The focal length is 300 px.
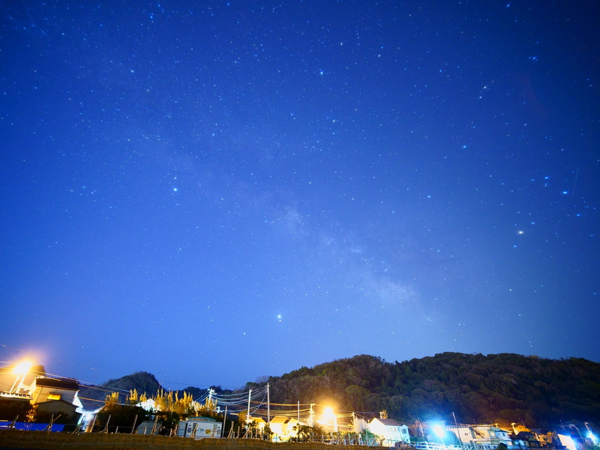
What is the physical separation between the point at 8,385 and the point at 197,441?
4208 cm

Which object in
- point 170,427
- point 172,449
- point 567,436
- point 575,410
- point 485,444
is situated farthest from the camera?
point 575,410

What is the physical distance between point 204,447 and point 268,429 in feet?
49.4

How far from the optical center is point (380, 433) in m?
54.4

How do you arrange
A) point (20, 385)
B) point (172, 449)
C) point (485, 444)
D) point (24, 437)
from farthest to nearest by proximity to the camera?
point (485, 444) → point (20, 385) → point (172, 449) → point (24, 437)

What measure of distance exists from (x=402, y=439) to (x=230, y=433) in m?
40.4

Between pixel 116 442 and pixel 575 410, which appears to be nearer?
pixel 116 442

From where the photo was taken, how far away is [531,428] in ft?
214

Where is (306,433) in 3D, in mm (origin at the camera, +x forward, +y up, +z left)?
(31118, -21812, -670)

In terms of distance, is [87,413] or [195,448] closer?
[195,448]

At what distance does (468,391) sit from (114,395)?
271 feet

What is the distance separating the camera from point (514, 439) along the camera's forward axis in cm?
5214

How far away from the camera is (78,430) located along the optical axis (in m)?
25.4

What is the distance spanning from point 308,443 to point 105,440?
15.7 metres

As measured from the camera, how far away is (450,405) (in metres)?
74.2

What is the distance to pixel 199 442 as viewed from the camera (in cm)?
1784

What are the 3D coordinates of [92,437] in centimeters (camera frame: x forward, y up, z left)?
(1489, -1082, 1059)

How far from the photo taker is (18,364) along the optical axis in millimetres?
39581

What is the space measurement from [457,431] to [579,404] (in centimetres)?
4301

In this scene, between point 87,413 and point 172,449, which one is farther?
point 87,413

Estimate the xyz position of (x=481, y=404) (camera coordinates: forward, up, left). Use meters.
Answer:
(74.55, -44.23, -44.63)

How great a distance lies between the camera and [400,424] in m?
56.5

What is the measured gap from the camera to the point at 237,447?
62.7 ft
